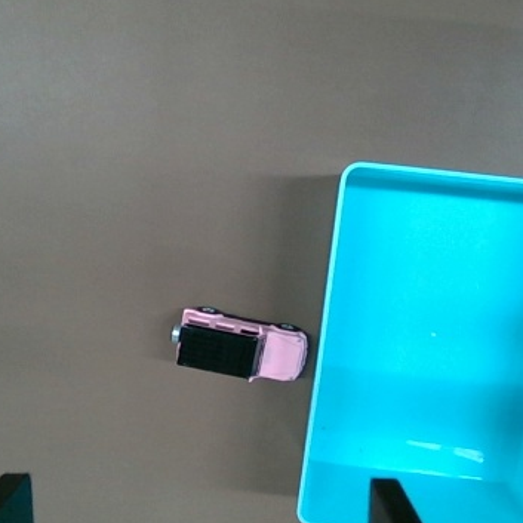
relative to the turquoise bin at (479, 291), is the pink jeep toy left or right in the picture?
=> left
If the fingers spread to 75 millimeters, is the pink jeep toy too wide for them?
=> no
